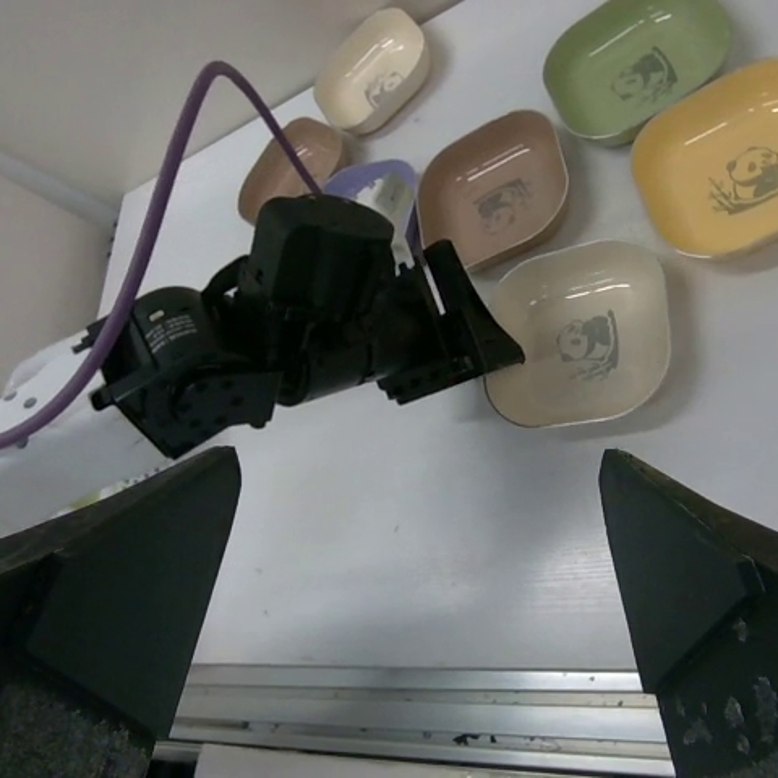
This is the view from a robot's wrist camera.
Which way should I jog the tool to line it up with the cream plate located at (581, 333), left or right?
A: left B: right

B

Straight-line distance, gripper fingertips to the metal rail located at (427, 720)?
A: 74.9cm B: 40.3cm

B

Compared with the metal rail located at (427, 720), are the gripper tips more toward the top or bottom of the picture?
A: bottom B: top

B

